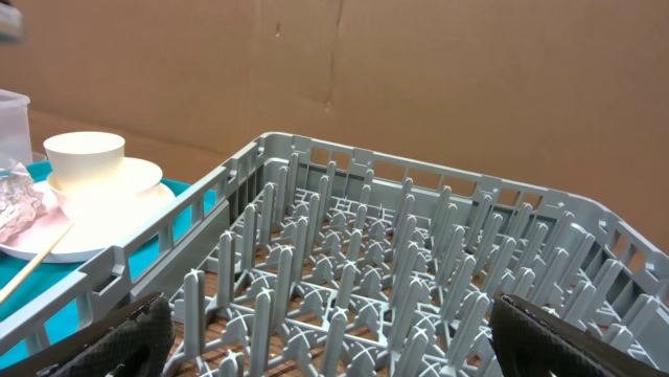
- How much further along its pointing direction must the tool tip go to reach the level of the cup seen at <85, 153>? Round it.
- 27 centimeters.
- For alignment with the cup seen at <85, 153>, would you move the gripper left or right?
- Left.
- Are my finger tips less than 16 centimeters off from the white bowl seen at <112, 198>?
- No.
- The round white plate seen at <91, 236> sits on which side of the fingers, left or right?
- Left.
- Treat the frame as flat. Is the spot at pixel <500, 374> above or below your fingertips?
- Below.
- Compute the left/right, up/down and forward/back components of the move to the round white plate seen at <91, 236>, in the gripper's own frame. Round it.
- Left: 25 centimeters, down: 12 centimeters, forward: 22 centimeters.
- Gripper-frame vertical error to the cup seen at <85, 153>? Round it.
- Down: 5 centimeters.
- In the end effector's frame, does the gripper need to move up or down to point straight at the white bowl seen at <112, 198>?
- Down.
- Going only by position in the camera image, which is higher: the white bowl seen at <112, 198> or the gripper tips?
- The white bowl seen at <112, 198>.
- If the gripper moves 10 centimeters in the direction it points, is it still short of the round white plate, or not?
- Yes.
